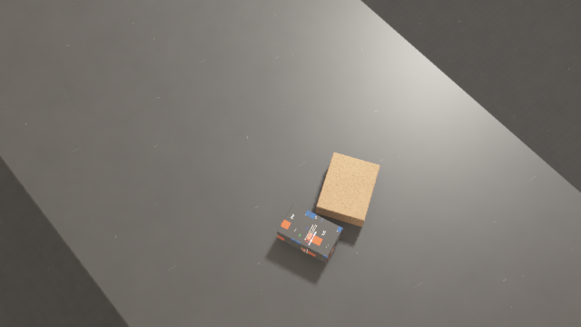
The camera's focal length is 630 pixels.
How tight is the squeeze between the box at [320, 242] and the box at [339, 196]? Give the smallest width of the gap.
1.1 cm
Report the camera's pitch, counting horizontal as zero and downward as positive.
66 deg
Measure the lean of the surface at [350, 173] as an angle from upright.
90 deg
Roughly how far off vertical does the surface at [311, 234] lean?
90 deg
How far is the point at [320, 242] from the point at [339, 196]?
7.5 cm
